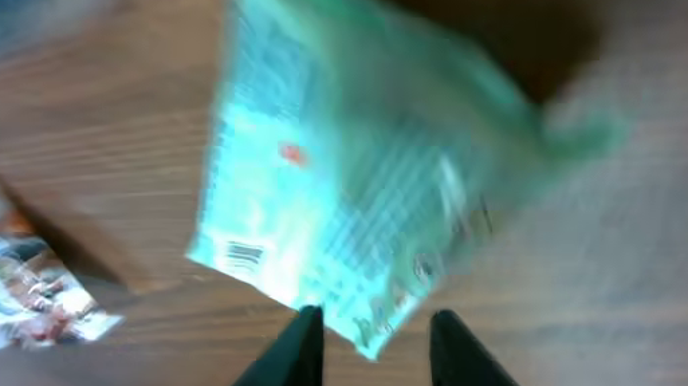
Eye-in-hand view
Input: Estimate the distance between the fingertips and the teal packet located at (382, 110). [mm] A rough figure will do. Leave out the unit.
Output: 48
Input: Along the approach vector, what's the offset from the TCP to the snack bag located at (26, 306) in mm? A rough figure will do. Leave out the unit.
Output: 81
Input: Determine if the snack bag located at (26, 306) is positioned left of the end effector. (Y/N)
Output: Y.
